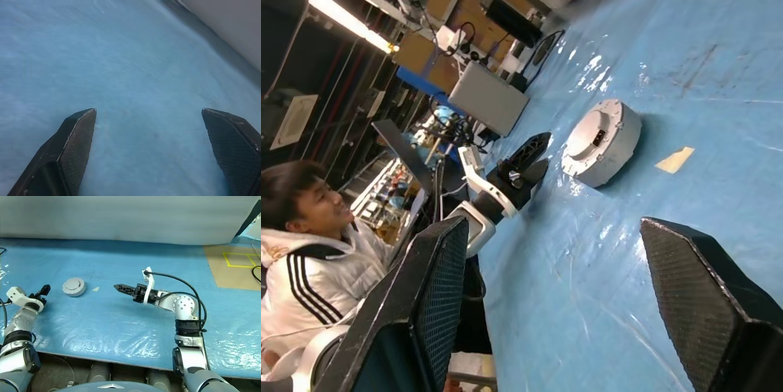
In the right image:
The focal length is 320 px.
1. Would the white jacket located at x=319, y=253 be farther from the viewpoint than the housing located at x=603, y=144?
Yep
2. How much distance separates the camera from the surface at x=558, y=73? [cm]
68.0 cm
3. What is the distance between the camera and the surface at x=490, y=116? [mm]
799 mm
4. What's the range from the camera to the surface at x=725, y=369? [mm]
64 mm
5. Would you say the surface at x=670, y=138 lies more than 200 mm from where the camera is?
Yep
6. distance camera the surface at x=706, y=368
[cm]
6.9 cm
